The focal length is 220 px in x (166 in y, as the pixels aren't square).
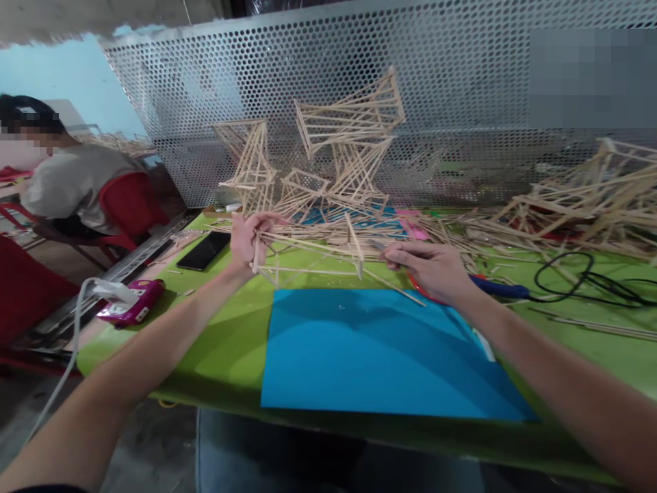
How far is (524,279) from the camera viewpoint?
1.581 ft

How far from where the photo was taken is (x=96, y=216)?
944 millimetres

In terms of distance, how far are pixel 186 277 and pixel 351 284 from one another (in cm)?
33.9

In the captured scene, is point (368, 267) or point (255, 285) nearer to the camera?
point (255, 285)

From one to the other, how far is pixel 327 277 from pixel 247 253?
195mm

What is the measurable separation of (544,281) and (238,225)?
57.6 centimetres

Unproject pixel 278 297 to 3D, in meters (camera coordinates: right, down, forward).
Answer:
(-0.092, 0.123, 0.381)

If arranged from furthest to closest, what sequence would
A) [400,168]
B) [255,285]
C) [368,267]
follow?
[400,168]
[368,267]
[255,285]

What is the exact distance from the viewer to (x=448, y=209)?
0.725 m

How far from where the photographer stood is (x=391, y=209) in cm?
71.3

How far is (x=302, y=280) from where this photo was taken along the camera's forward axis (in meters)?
0.422

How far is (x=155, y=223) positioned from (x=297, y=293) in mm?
1601

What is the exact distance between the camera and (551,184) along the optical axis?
625mm

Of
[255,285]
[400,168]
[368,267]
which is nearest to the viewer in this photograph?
[255,285]

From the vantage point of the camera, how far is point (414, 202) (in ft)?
2.419

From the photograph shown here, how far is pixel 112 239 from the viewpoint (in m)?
1.090

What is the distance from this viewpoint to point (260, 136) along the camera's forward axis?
1.459ft

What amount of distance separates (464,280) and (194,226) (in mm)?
628

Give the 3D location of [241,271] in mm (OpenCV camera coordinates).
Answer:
(-127, 49, 295)

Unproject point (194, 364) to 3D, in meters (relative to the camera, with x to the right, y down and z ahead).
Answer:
(-0.185, 0.218, 0.265)

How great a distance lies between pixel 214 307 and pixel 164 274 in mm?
223
